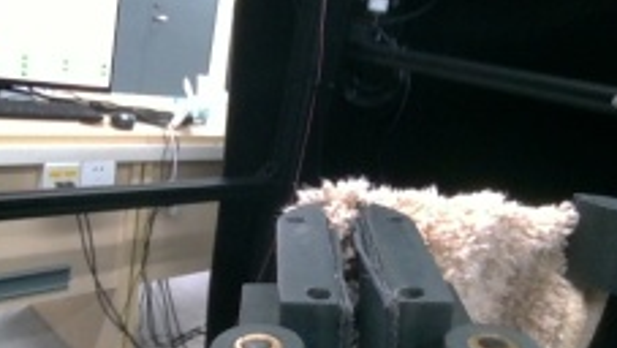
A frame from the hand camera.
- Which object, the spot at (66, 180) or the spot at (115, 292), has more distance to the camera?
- the spot at (115, 292)
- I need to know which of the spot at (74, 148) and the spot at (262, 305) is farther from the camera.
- the spot at (74, 148)
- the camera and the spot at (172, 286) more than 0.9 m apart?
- yes
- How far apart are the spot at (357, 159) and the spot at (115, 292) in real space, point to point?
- around 0.71 m
